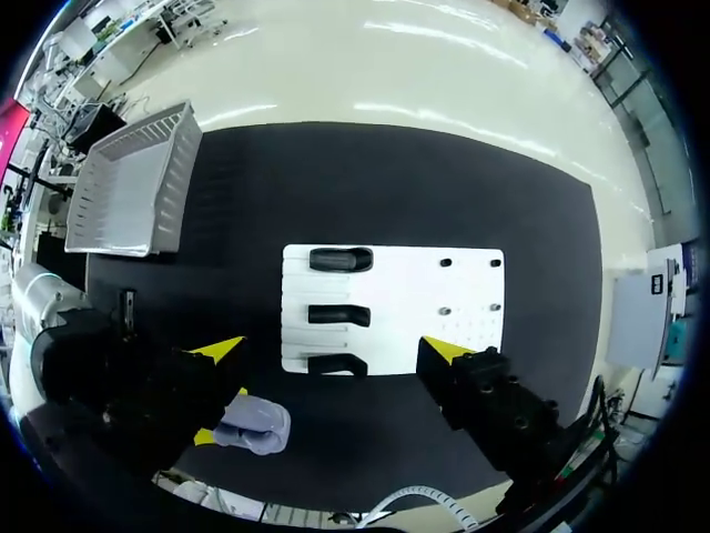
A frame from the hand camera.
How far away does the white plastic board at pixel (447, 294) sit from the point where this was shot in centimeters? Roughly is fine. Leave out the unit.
27
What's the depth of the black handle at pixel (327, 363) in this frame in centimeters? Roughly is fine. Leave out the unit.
24
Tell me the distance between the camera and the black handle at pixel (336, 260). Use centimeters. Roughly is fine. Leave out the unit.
25
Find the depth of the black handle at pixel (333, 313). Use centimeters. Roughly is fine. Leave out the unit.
25
